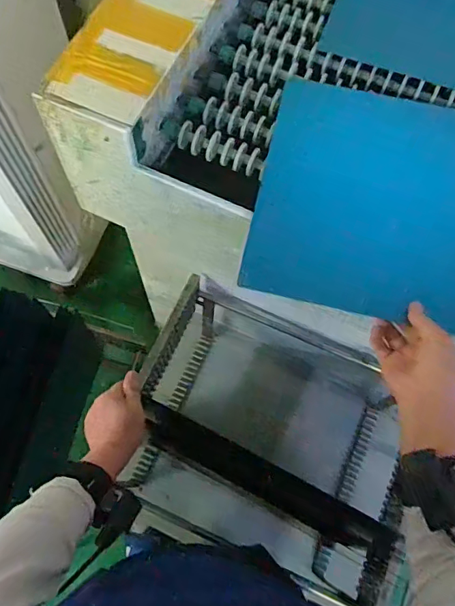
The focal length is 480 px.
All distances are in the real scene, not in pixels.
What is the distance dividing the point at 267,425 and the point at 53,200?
82.2cm

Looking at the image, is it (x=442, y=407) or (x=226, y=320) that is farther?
(x=226, y=320)

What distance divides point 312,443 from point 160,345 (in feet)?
1.430

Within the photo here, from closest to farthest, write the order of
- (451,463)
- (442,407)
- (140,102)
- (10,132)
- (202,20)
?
1. (451,463)
2. (442,407)
3. (140,102)
4. (202,20)
5. (10,132)

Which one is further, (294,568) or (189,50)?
(294,568)

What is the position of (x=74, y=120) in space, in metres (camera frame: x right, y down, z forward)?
(-0.206, -0.244, 0.641)

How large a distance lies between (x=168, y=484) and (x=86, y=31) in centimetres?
81.8

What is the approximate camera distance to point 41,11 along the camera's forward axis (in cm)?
101.5

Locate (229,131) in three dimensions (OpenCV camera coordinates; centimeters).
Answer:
(0.2, -25.3, 71.9)

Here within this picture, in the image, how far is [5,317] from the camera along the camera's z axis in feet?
3.994

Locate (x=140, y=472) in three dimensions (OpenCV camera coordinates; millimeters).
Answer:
(-183, 355, 976)

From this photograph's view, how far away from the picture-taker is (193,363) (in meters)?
1.092

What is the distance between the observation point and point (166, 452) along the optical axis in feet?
3.234

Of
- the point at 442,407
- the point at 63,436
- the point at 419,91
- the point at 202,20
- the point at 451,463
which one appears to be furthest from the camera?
the point at 63,436

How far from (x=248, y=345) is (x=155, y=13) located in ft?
2.214

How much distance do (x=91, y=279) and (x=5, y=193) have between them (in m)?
0.681

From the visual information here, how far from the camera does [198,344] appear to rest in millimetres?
1100

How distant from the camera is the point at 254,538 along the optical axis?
3.085 feet

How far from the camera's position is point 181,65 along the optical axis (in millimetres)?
697

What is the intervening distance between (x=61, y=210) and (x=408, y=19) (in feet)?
3.106

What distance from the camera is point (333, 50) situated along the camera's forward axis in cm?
77.2

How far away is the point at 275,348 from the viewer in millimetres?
1095

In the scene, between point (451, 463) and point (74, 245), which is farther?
point (74, 245)
